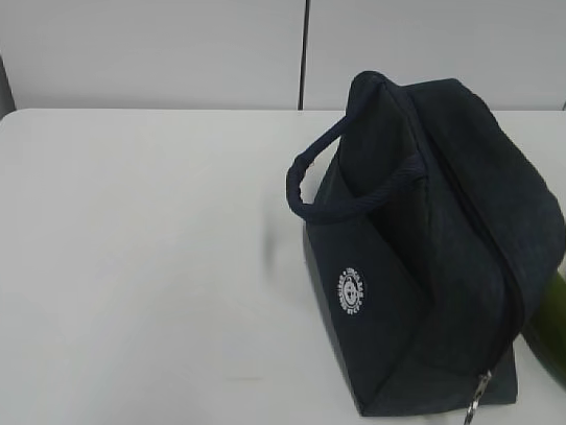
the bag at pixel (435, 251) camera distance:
31 cm
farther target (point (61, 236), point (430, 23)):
point (430, 23)
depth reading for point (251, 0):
64 cm
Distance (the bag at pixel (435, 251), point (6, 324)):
35 cm
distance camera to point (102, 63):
68 cm
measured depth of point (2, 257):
49 cm
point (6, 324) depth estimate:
44 cm
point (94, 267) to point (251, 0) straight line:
37 cm
